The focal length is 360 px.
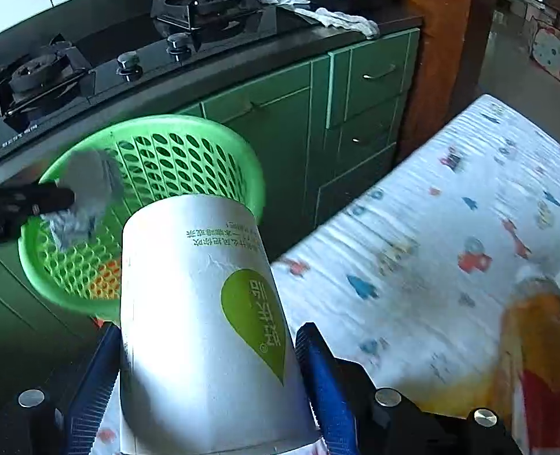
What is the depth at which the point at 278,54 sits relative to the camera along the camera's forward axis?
61.5 centimetres

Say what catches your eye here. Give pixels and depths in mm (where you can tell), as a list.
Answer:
- white paper cup [202,332]: 90 mm
- yellow bottle [538,367]
- gas stove [127,72]: 563 mm
- basket [208,147]: 417 mm
- table [439,216]: 338 mm

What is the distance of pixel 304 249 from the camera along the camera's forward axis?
313 mm

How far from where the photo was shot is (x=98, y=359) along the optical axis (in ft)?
0.27

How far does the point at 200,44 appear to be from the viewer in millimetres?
638

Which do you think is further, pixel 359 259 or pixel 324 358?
pixel 359 259

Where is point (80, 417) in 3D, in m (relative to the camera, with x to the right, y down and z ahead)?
(-0.044, 0.044, 0.064)

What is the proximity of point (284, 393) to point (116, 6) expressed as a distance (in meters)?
1.03

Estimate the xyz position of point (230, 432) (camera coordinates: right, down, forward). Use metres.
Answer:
(-0.010, 0.050, 0.076)

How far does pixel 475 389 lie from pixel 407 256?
0.13 meters

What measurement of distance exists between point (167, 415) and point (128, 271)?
50 mm

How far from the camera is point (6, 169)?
414 millimetres

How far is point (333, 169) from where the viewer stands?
1.01 metres

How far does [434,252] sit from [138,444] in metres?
0.30

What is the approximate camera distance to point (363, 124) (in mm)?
969

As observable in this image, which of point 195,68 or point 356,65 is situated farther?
point 356,65

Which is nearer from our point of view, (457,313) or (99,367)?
(99,367)

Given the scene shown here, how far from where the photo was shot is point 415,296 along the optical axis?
0.28 metres
